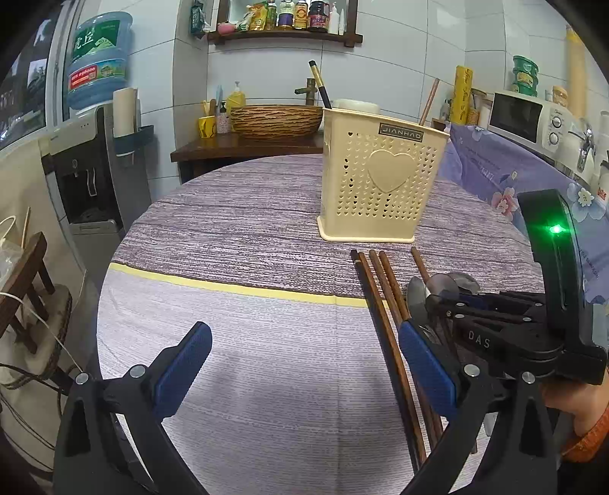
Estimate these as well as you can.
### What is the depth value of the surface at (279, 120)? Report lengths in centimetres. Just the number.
71.9

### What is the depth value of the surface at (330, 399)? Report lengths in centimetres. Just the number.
13.8

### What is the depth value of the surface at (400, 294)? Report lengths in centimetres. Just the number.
21.7

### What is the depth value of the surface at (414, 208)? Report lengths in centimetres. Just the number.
26.5

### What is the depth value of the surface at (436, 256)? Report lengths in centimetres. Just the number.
27.7

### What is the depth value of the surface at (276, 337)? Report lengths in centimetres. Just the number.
17.6

